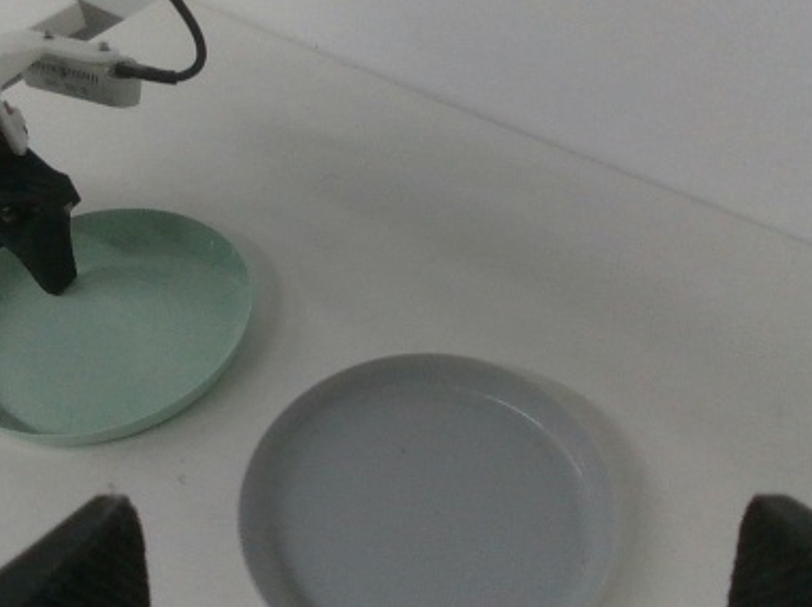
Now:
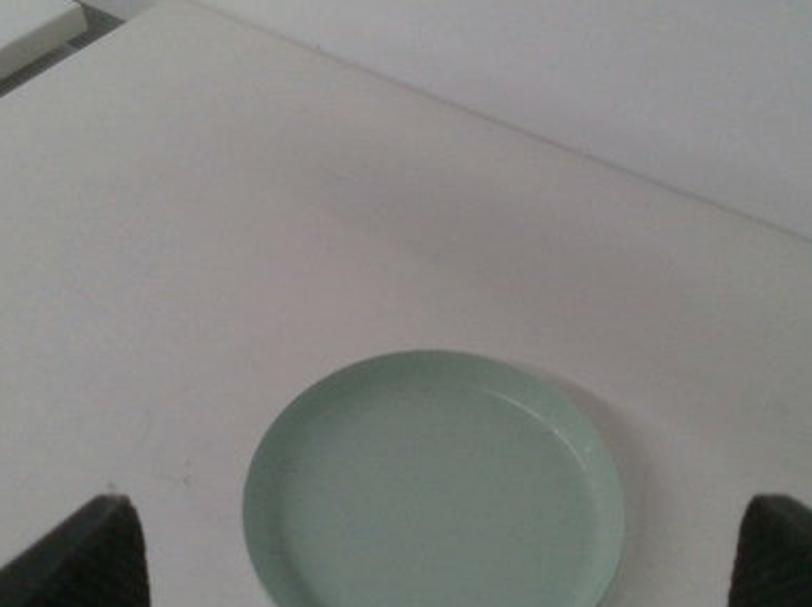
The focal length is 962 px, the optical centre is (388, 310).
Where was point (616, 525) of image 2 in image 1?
[611, 528]
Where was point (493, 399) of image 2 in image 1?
[489, 402]
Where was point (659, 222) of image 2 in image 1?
[656, 226]
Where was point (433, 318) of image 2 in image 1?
[430, 320]
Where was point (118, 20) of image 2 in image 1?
[115, 17]
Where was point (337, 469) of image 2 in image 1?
[333, 471]
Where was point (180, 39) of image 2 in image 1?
[178, 38]
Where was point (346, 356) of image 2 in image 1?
[343, 358]
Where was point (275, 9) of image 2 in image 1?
[275, 9]
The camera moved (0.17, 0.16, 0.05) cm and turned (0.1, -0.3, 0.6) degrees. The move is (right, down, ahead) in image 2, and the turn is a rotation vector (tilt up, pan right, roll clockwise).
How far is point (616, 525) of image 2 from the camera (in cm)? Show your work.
In image 1: (611, 528)
Lens distortion: small
Corrected for the turn = (611, 528) rotated by (-0.1, 0.3, -0.6) degrees = (619, 528)
Shift in x = 619 − 616 = 3 px, too small to triangulate
Depth by eye ≈ 47.0 cm
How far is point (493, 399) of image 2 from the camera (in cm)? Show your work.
In image 1: (489, 402)
Lens distortion: small
Corrected for the turn = (489, 402) rotated by (-0.1, 0.3, -0.6) degrees = (495, 403)
Shift in y = 403 − 399 = 4 px, too small to triangulate
Depth by eye ≈ 53.7 cm
